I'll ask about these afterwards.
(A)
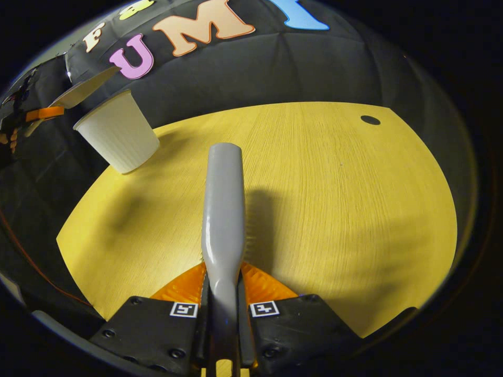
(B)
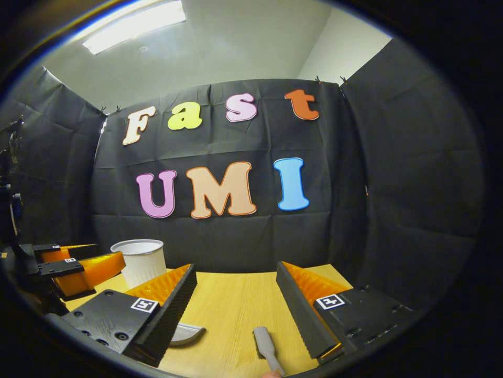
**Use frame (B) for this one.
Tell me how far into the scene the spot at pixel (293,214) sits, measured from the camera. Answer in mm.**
638 mm

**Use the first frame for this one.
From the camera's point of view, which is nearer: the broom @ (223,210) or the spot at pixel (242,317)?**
The spot at pixel (242,317)

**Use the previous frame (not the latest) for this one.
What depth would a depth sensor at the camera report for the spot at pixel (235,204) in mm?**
124 mm

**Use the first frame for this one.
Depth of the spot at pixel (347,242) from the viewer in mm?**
147 mm

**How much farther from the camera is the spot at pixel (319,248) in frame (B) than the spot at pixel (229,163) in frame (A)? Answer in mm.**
484 mm

